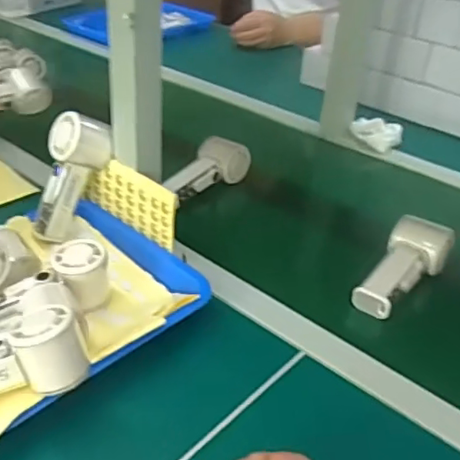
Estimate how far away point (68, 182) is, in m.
0.681
